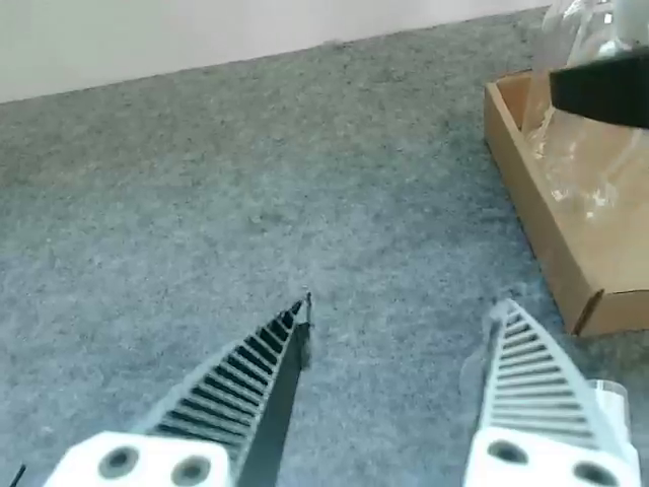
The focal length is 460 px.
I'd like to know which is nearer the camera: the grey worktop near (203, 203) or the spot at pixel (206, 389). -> The spot at pixel (206, 389).
